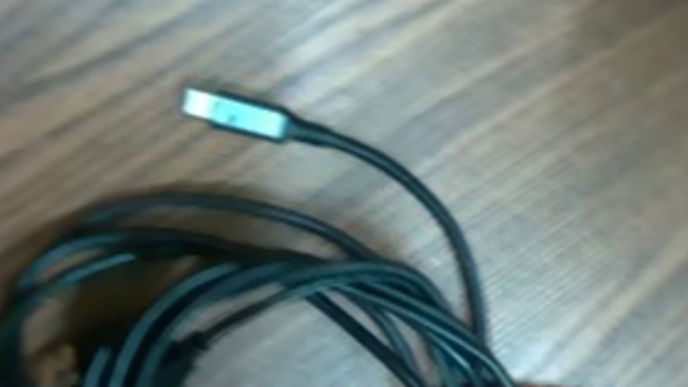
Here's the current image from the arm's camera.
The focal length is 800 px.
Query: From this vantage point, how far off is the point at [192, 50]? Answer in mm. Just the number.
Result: 250
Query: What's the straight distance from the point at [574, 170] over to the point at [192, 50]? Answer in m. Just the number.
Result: 0.132
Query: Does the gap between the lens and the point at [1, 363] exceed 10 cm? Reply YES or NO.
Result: YES.
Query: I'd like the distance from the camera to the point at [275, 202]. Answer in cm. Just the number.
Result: 26.1
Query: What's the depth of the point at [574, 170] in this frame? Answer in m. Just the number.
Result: 0.277
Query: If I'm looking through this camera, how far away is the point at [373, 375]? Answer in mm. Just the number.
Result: 276
